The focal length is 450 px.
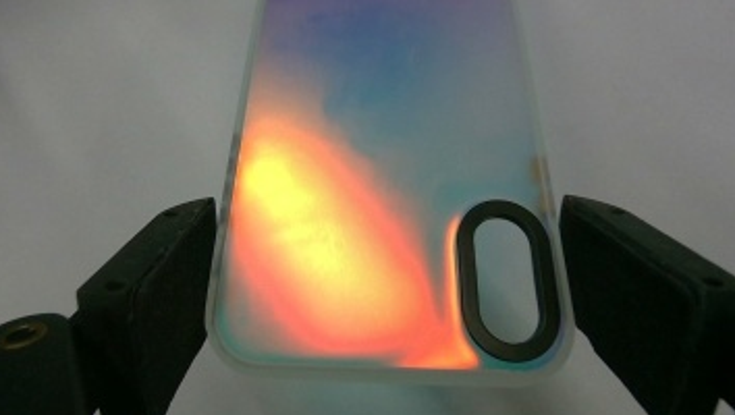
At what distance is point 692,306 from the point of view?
0.07 meters

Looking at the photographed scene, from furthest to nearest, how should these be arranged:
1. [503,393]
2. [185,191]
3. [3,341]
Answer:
[185,191], [503,393], [3,341]

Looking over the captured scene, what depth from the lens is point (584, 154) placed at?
0.16 metres

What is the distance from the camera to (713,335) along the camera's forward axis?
0.215 feet

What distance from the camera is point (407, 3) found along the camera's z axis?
11.1 centimetres

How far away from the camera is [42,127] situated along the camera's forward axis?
0.549ft

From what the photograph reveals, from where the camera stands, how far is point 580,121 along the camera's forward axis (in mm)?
160

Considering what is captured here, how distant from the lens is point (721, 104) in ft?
0.53

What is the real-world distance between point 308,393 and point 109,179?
0.339 feet

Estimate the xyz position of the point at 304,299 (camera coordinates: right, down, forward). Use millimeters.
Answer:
(-11, 15, 75)

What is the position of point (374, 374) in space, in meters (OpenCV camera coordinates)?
(0.001, 0.026, 0.071)

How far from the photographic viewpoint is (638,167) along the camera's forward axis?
15.4 cm

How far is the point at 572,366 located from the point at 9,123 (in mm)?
217

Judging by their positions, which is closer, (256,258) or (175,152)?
(256,258)

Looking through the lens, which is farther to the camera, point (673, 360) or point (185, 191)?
point (185, 191)

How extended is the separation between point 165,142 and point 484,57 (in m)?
0.12

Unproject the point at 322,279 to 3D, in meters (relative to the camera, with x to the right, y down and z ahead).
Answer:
(-0.008, 0.012, 0.076)

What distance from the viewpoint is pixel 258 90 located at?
0.304ft

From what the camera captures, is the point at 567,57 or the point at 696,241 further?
the point at 567,57

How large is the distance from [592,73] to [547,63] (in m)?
0.02

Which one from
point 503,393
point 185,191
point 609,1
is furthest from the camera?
point 609,1

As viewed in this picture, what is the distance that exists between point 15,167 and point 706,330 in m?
0.21

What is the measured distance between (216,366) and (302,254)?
0.256 ft
